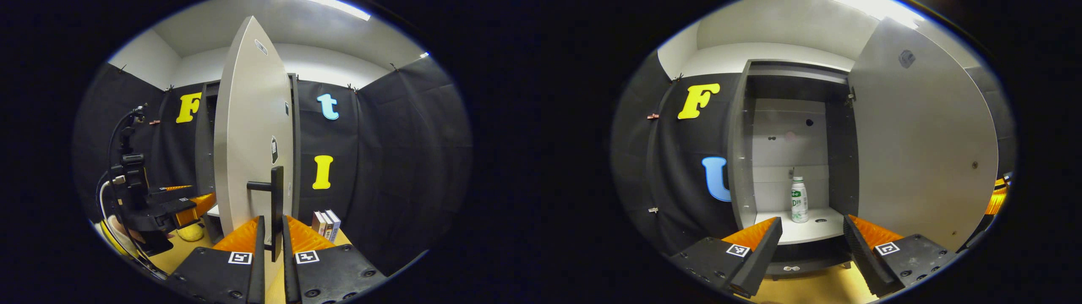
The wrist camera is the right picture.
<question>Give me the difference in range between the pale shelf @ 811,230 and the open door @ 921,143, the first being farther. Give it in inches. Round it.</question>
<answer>Relative to the camera, the pale shelf @ 811,230 is deeper than the open door @ 921,143 by 8 inches.</answer>
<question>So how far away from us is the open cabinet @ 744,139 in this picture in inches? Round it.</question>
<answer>The camera is separated from the open cabinet @ 744,139 by 15 inches.</answer>
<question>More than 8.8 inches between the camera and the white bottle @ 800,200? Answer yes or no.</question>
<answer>Yes.</answer>
